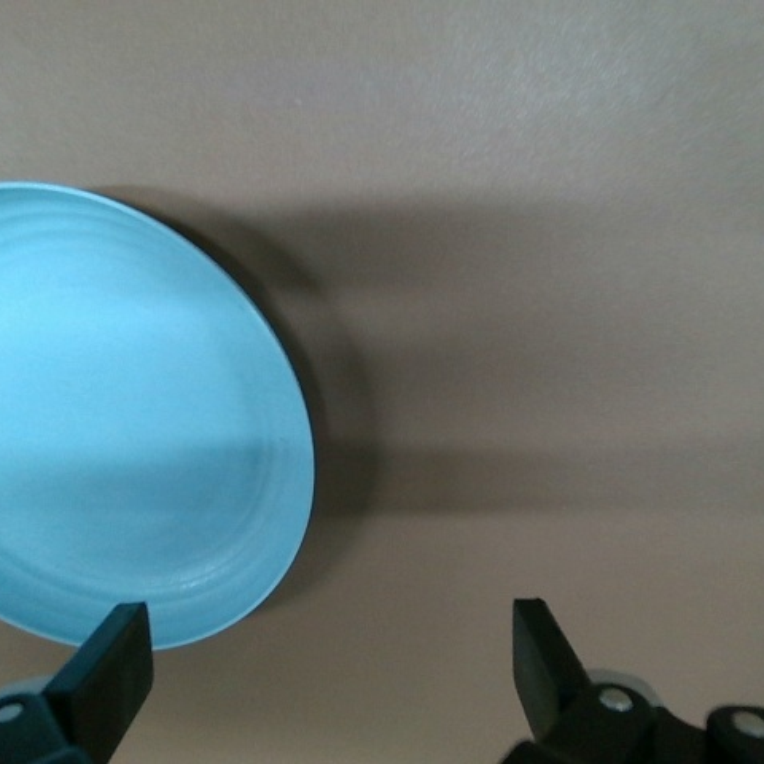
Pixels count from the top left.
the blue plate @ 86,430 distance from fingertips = 0.153 m
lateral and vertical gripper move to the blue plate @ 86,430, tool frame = left: 0.111 m / up: 0.029 m
